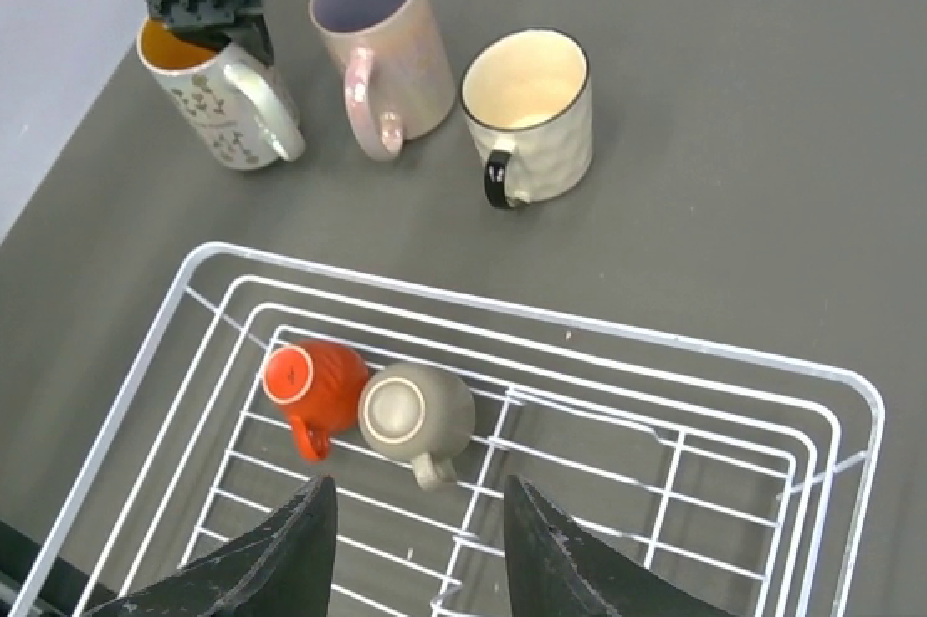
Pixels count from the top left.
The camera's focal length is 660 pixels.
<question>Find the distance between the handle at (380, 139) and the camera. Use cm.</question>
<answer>49.5</answer>
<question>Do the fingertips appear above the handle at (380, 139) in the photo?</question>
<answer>no</answer>
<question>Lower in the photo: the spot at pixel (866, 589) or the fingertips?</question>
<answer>the spot at pixel (866, 589)</answer>
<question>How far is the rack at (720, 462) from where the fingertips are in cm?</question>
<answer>31.1</answer>
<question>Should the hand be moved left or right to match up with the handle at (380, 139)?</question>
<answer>left</answer>
